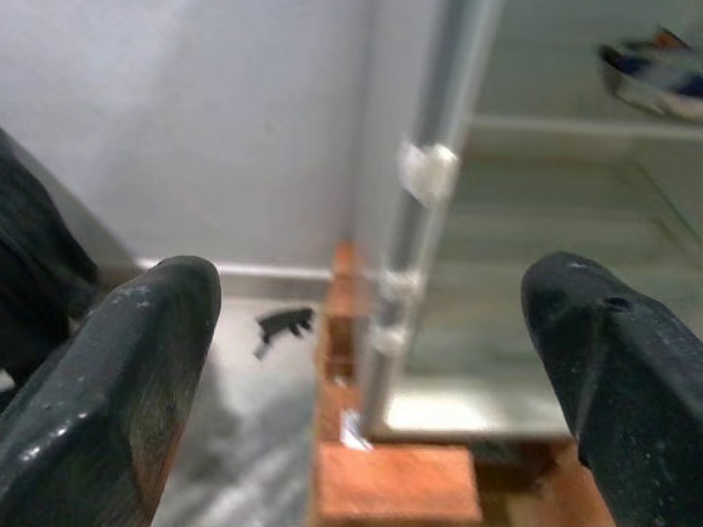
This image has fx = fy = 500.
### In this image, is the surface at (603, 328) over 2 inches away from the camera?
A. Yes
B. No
A

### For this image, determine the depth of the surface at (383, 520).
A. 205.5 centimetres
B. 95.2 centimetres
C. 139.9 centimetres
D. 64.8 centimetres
D

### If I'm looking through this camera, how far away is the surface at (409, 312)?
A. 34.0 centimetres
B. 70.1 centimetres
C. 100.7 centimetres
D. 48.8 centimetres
D

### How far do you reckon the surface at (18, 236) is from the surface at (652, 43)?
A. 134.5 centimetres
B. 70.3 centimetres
B

